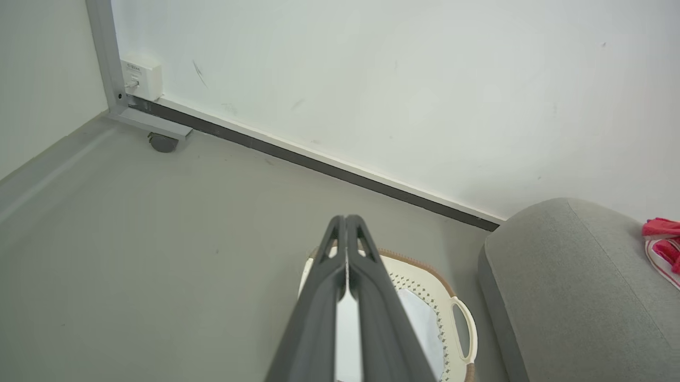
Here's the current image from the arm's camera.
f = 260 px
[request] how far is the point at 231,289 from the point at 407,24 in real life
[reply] That's roughly 0.67 meters.
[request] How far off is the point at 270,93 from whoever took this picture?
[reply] About 0.69 meters from the camera.
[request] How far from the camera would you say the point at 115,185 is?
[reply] 0.56 meters.
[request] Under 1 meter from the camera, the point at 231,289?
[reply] yes
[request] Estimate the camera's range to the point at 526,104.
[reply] Depth: 0.64 meters.
